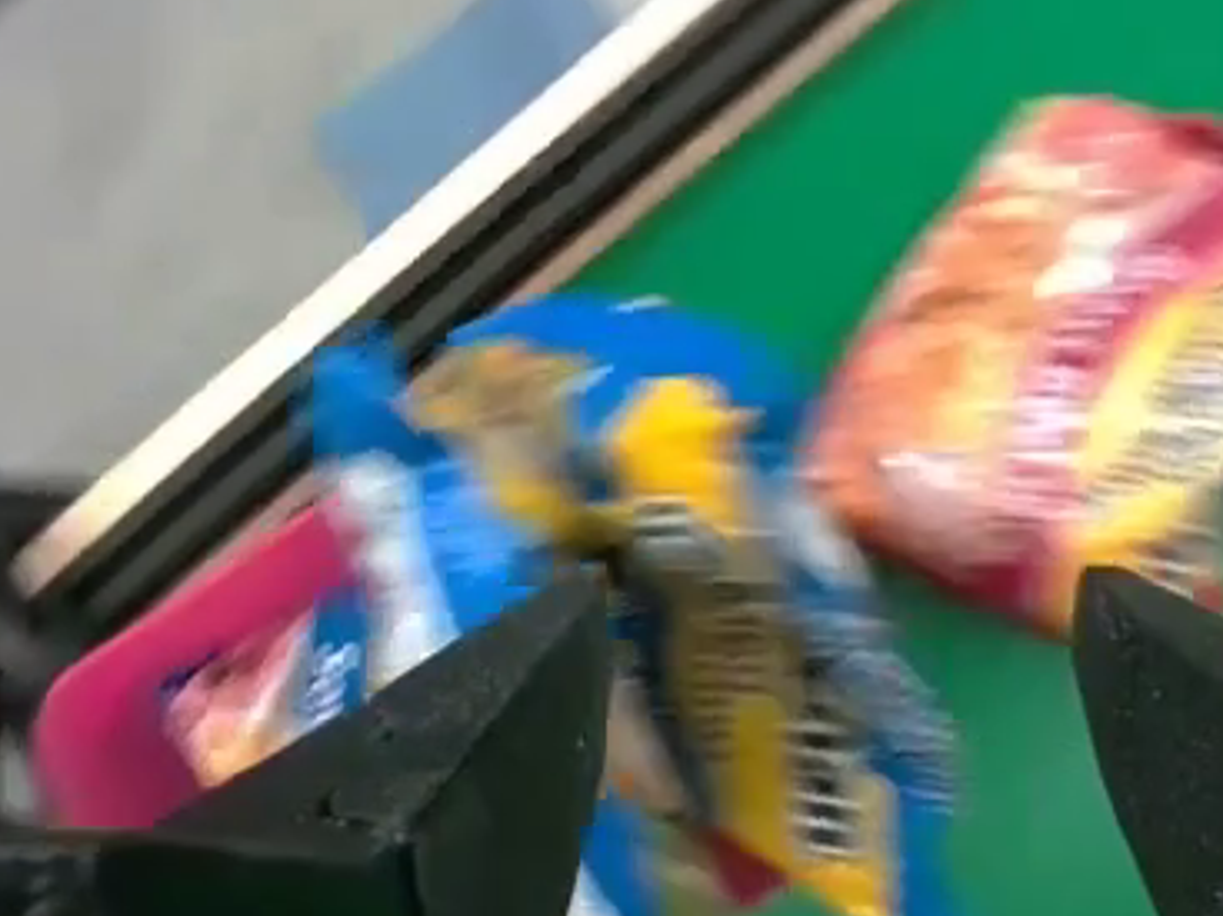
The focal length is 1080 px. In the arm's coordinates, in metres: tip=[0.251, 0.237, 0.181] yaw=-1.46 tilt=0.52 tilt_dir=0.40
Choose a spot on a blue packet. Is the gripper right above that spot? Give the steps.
Blue packet: pixel (678, 597)
Spot straight below the gripper: (900, 592)
Offset right in the image ≈ -0.035 m
Offset up in the image ≈ 0.000 m
Image right, in the arm's axes = (cos(yaw), sin(yaw)) = (cos(-1.46), sin(-1.46)) = (0.111, -0.994)
Image up, in the arm's axes = (-sin(yaw), cos(yaw)) = (0.994, 0.111)
Move = offset right · image right + offset up · image up = -0.035 · (0.111, -0.994) + 0.000 · (0.994, 0.111) = (-0.004, 0.035) m
New position = tip + move = (0.251, 0.237) + (-0.004, 0.035) = (0.247, 0.272) m
Distance to move = √((-0.004)² + 0.035²) = 0.035 m
Lined up (within 0.02 m)? 0.035 ≥ 0.02, so no
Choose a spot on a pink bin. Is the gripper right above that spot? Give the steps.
Pink bin: pixel (178, 661)
Spot straight below the gripper: (900, 592)
Offset right in the image ≈ -0.179 m
Offset up in the image ≈ -0.017 m
Image right, in the arm's axes = (cos(yaw), sin(yaw)) = (cos(-1.46), sin(-1.46)) = (0.111, -0.994)
Image up, in the arm's axes = (-sin(yaw), cos(yaw)) = (0.994, 0.111)
Move = offset right · image right + offset up · image up = -0.179 · (0.111, -0.994) + (-0.017) · (0.994, 0.111) = (-0.037, 0.176) m
New position = tip + move = (0.251, 0.237) + (-0.037, 0.176) = (0.214, 0.413) m
Distance to move = √((-0.037)² + 0.176²) = 0.180 m
Lined up (within 0.02 m)? 0.180 ≥ 0.02, so no
